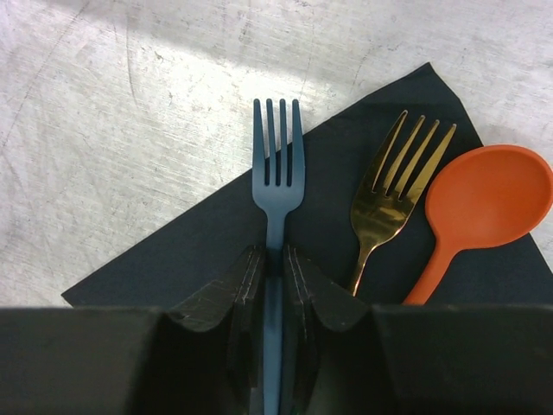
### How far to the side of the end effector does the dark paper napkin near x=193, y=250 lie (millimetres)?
left: 36 mm

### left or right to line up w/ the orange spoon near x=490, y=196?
right

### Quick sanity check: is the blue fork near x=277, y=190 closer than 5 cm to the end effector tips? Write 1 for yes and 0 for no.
1

